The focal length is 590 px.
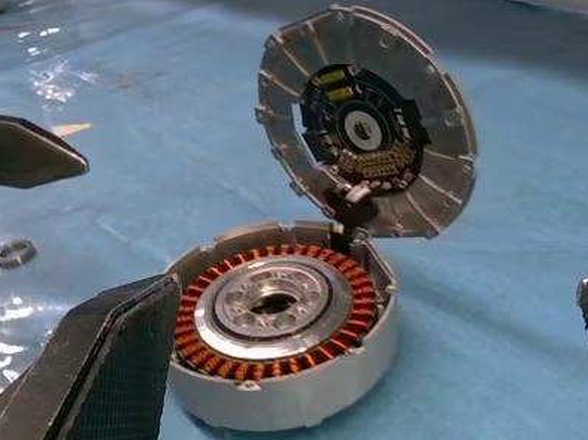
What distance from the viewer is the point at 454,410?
0.667ft

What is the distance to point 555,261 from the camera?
263 mm

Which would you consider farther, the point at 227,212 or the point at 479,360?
the point at 227,212

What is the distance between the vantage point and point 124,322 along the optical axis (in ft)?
0.259

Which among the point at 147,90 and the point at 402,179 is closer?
the point at 402,179

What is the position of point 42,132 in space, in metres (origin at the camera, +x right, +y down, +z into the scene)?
(-0.099, -0.034, 0.236)

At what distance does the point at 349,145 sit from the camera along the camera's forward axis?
217 millimetres

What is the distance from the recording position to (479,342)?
0.228m

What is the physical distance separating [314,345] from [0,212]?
269mm

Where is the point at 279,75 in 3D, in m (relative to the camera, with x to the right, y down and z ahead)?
(-0.005, -0.052, 0.216)

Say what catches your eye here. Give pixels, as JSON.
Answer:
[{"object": "small ring", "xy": [15, 252]}]

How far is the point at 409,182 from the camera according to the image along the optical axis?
20.8 cm

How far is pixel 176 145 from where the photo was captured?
430 mm

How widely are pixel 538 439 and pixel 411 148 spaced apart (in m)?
0.105

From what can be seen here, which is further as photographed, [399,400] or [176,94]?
[176,94]

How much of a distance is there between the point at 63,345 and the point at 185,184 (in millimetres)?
309

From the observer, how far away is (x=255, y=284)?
0.740 feet

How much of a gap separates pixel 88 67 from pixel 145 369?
0.592 meters
